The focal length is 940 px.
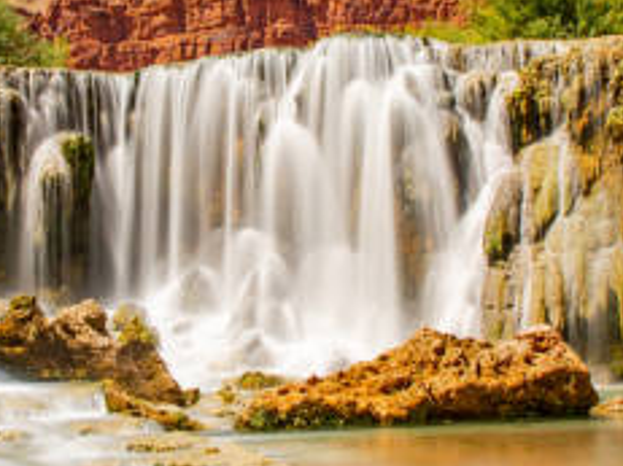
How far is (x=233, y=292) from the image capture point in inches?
938

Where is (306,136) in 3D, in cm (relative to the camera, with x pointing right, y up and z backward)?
(-16, 255, -2432)

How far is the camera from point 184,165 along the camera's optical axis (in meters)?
25.6

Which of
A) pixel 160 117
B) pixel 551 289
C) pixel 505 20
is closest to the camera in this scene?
pixel 551 289

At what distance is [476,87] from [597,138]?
4808mm

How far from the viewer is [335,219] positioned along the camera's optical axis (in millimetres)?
23262

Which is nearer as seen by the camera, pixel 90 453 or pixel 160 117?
pixel 90 453

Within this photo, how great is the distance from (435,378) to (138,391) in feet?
15.5

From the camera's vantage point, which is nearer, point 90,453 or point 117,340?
point 90,453

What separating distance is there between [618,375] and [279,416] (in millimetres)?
7075

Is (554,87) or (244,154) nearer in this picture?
(554,87)

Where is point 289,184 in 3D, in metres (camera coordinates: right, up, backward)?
(-0.57, 1.28, -24.05)

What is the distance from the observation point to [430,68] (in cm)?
2311

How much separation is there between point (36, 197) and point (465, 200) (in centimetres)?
1132

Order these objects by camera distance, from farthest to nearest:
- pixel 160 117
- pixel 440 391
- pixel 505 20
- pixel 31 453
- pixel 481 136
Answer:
pixel 505 20 > pixel 160 117 > pixel 481 136 > pixel 440 391 > pixel 31 453

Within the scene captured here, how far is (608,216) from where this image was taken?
57.2 ft

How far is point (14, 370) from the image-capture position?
611 inches

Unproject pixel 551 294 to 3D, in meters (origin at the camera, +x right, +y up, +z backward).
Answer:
(4.30, -1.07, -17.50)

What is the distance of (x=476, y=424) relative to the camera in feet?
40.7

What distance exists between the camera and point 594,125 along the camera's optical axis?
18178 millimetres

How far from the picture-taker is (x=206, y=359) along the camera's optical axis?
20.5 meters

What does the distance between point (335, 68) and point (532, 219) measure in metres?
7.97

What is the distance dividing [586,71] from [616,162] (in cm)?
222
